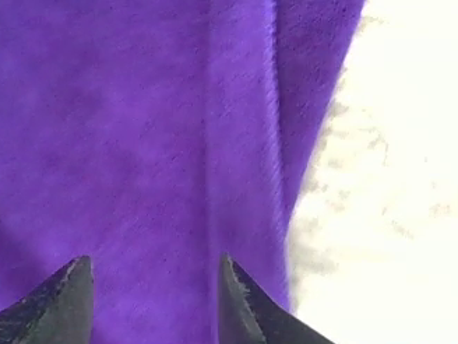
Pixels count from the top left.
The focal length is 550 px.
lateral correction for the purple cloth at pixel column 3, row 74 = Left
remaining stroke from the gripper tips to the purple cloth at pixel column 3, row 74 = 89 mm
